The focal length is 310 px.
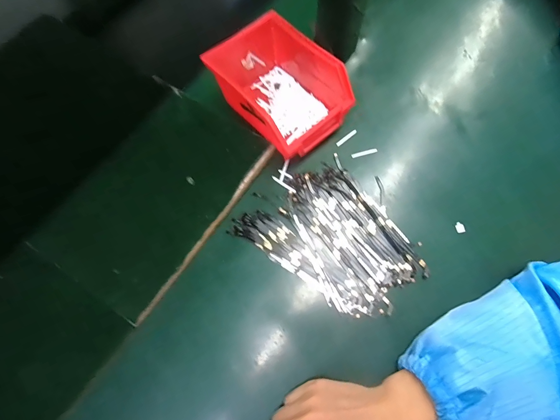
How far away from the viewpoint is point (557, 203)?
341mm

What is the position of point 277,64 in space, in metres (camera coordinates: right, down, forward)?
(-0.002, -0.193, 0.420)

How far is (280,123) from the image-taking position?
38.9 cm

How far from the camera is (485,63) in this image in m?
0.414

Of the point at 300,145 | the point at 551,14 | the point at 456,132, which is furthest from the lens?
the point at 551,14

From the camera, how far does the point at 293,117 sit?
390 millimetres

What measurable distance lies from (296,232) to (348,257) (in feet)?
0.206

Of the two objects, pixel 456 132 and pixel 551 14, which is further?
pixel 551 14

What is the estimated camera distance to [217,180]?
1.238 feet

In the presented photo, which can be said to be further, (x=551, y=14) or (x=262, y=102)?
(x=551, y=14)

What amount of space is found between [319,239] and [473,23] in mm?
404

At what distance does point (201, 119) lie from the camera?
1.295 feet

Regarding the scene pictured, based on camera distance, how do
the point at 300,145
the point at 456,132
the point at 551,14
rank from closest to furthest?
the point at 300,145
the point at 456,132
the point at 551,14

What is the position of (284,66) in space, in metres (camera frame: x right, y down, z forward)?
(0.007, -0.191, 0.418)

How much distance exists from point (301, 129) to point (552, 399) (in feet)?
1.137

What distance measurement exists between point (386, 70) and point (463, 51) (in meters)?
0.115

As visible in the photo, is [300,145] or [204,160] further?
[204,160]

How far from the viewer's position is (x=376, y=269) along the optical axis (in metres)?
0.324

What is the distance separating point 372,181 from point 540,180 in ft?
0.662

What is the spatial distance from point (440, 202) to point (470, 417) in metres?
0.208

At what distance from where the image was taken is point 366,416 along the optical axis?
0.243 metres

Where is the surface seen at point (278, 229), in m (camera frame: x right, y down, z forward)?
(-0.001, 0.021, 0.347)

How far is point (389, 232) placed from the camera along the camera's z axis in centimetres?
33.8
